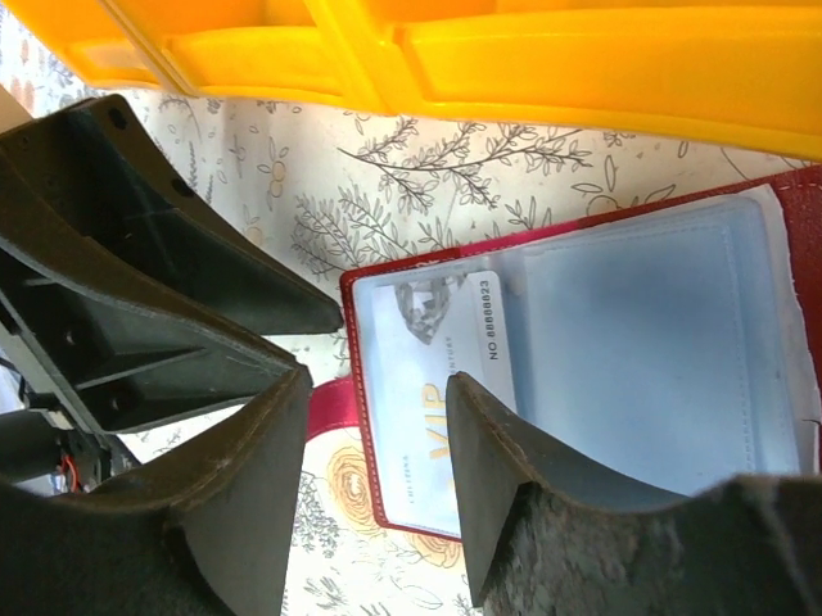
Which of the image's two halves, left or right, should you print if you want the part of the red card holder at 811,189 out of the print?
left
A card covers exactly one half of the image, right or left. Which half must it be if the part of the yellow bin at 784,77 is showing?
left
